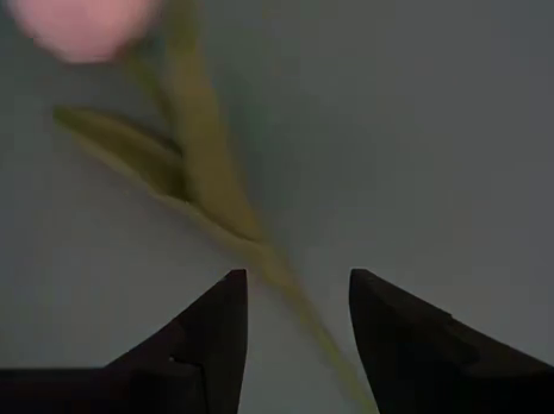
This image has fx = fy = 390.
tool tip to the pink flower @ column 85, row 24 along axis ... 3.3 centimeters
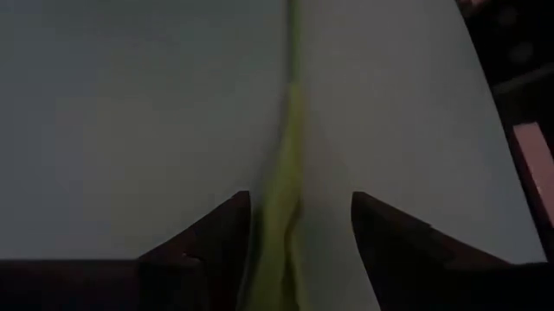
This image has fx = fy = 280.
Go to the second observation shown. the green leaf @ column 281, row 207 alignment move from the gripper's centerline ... Left 0.9 centimeters, down 0.5 centimeters
